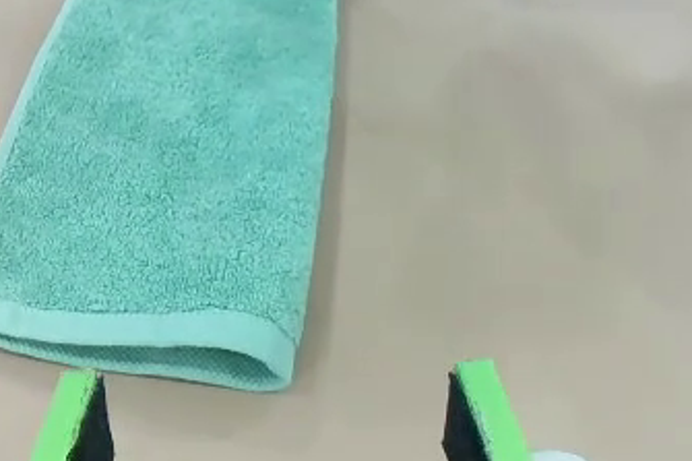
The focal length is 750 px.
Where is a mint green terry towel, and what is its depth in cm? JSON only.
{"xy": [139, 236], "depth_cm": 35.8}
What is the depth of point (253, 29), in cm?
45.6
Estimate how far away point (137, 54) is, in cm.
43.6
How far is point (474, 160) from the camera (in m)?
0.405
